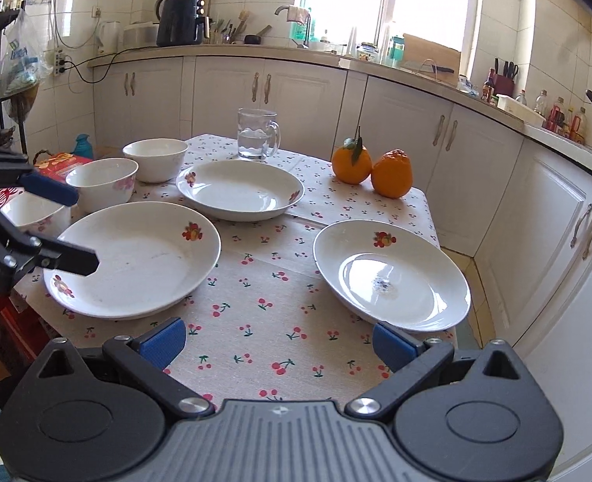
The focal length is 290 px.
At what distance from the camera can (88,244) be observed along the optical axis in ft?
0.87

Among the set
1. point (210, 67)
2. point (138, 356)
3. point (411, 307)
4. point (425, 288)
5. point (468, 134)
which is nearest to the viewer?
point (138, 356)

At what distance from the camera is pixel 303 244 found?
0.36m

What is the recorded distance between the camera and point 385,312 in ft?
0.90

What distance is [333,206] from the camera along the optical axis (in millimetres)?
468

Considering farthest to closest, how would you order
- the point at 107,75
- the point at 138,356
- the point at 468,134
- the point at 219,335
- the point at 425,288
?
the point at 107,75 > the point at 468,134 > the point at 425,288 > the point at 219,335 > the point at 138,356

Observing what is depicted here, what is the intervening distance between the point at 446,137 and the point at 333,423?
1336mm

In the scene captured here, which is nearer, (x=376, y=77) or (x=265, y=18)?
(x=376, y=77)

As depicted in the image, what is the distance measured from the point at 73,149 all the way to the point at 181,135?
2.746 feet

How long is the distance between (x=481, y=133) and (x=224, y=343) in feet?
4.34

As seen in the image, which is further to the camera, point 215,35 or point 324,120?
point 215,35

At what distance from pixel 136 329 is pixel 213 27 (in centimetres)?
195.1

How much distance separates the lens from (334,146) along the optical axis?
4.219ft

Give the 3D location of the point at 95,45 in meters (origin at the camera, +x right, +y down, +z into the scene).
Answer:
(-1.275, -1.309, 1.233)

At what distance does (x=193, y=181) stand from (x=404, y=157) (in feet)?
1.24

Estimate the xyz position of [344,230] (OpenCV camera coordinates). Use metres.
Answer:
(0.060, -0.013, 0.356)

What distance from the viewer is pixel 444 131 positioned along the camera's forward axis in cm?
109.4

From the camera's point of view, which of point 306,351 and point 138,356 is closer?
point 138,356

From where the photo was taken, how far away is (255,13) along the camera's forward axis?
141.8 cm

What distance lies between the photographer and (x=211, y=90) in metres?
1.29

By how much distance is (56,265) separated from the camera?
13.2cm

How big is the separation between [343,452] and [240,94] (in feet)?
4.80

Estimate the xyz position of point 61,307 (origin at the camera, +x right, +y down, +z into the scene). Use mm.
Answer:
(-220, 61, 203)
